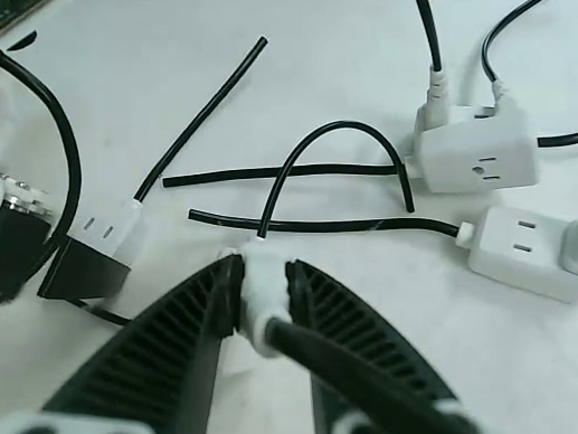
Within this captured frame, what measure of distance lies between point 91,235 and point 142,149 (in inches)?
2.77

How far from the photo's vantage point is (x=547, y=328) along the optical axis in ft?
0.70

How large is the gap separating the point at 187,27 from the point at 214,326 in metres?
0.28

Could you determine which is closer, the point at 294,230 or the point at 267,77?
the point at 294,230

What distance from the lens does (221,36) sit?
1.093 ft

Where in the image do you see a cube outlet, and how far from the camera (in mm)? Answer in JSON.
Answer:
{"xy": [475, 163], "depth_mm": 225}

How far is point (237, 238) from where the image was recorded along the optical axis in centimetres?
25.3

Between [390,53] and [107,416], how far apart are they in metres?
0.28

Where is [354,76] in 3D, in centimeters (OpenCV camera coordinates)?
(4.0, -8.4, 30.0)

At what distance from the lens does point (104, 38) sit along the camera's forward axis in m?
0.35

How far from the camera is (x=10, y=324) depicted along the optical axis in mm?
244

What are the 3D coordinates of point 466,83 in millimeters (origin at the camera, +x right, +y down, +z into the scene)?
(101, -76, 286)

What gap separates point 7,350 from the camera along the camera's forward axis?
0.777ft

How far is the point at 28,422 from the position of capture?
0.07 m

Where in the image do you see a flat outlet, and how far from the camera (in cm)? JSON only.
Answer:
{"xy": [521, 253], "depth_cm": 21.1}

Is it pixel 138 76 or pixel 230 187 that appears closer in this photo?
pixel 230 187

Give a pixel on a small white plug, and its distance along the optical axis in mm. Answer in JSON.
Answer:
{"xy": [257, 296], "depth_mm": 119}

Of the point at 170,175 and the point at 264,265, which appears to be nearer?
the point at 264,265

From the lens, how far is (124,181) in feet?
0.92

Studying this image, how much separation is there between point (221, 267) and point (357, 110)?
0.609 feet
